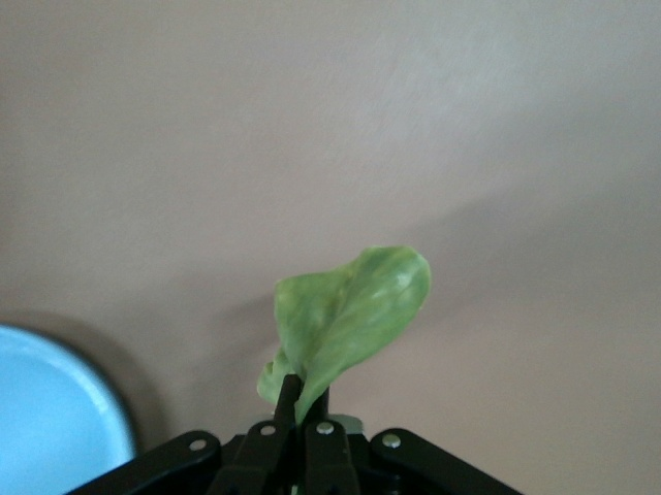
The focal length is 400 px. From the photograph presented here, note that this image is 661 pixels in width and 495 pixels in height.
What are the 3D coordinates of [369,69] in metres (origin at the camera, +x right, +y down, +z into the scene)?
(0.024, -0.118, 0.262)

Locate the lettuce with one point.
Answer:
(345, 315)

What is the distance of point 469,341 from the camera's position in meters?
0.29

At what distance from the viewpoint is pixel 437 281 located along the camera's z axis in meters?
0.28

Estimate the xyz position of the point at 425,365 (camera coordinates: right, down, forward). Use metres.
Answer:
(0.067, 0.085, 0.290)

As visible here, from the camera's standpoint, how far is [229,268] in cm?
27.7

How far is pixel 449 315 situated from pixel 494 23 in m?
0.20

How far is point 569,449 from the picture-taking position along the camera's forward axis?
0.990ft

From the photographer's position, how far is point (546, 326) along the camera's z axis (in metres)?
0.29

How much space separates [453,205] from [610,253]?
119 mm

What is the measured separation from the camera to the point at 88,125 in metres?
0.26

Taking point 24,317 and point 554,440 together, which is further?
point 554,440

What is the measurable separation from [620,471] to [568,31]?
325 millimetres

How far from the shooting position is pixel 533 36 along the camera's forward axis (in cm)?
26.1

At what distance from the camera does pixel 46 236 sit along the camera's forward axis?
0.27 m

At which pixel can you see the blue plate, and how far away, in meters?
[62, 414], 0.281 meters

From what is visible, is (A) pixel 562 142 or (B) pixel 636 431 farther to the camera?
(B) pixel 636 431

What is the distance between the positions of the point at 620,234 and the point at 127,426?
0.37 meters
